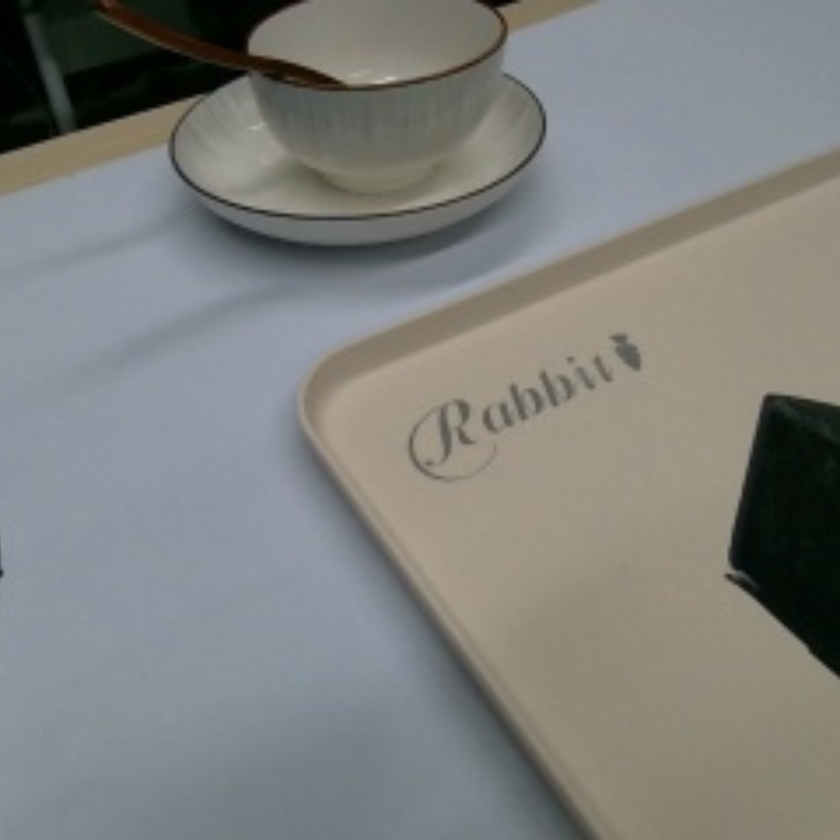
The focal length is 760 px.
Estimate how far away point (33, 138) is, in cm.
190.1
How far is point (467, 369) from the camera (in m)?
0.283
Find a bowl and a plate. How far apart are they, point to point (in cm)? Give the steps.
Bowl: at (411, 50), depth ~ 37.4 cm
Plate: at (257, 187), depth ~ 38.1 cm
Offset in the image plane ~ 10.1 cm
Depth offset = 38.1 - 37.4 = 0.7 cm
Distance = sqrt(offset in the image plane**2 + depth offset**2) = sqrt(10.1**2 + 0.7**2) = 10.1 cm
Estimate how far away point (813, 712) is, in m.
0.187
